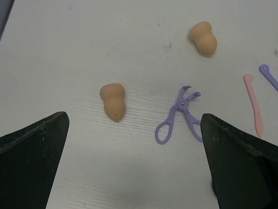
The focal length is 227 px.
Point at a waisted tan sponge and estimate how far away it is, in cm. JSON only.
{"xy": [113, 100], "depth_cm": 33.5}
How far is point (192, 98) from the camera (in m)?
0.367
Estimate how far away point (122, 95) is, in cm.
34.8
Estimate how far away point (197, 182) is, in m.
0.341
